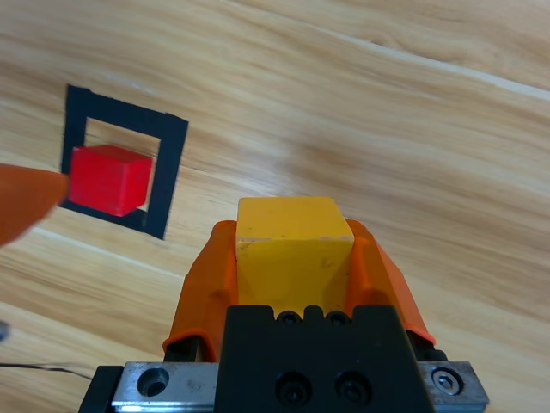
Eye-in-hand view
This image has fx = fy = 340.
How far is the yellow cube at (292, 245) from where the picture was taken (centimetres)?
12.2 cm.

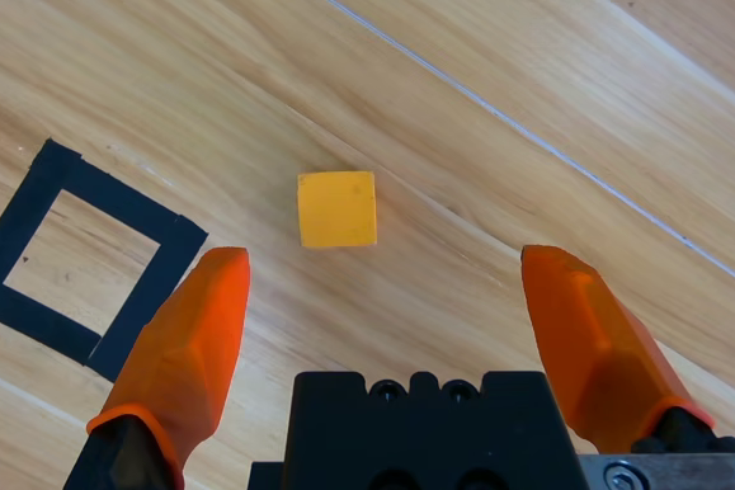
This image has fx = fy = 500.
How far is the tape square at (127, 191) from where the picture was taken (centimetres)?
28.2 cm.

